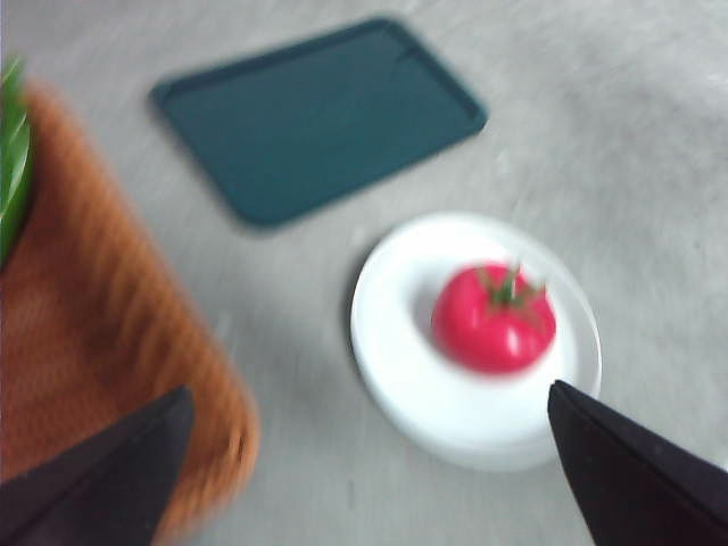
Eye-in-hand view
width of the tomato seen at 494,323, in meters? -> Around 0.073 m, I'd say.
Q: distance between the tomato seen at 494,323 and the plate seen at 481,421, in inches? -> approx 3.1 in
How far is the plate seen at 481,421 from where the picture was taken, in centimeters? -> Around 35.1 cm.
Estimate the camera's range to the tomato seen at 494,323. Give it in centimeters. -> 31.6 cm.
